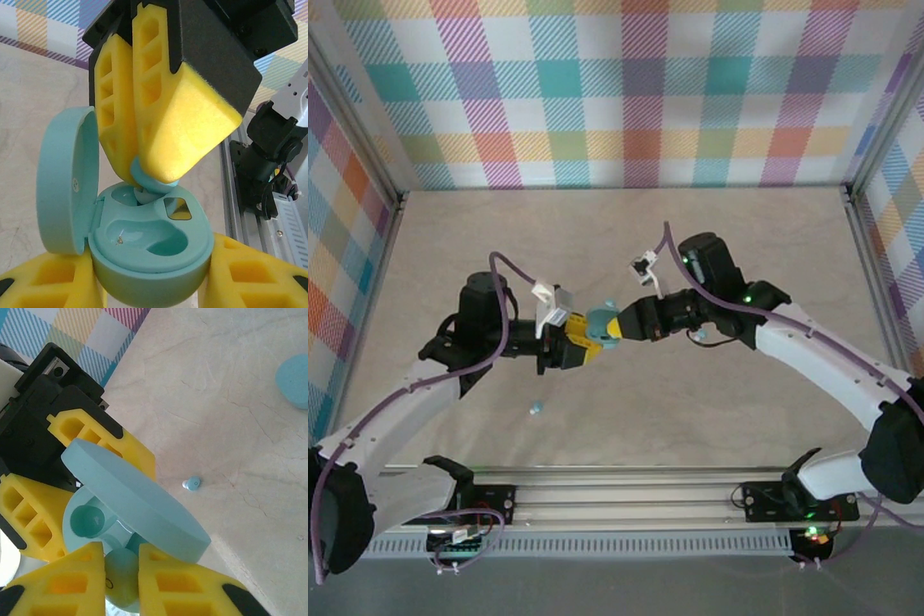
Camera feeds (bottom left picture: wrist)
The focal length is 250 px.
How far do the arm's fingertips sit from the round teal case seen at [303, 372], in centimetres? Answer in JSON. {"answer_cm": 28.2}
